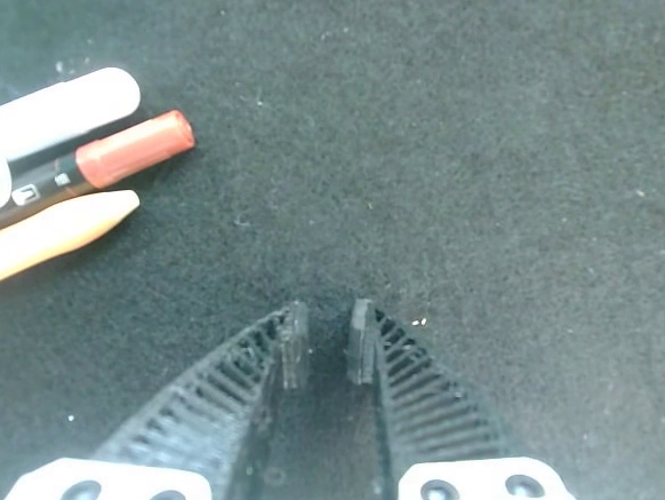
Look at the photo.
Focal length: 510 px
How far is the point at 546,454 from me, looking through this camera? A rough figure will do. Around 6 in
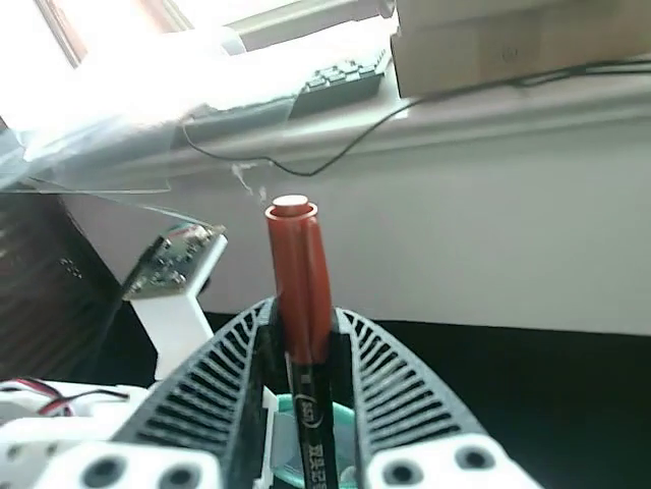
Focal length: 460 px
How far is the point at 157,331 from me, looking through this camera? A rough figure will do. Around 9 in
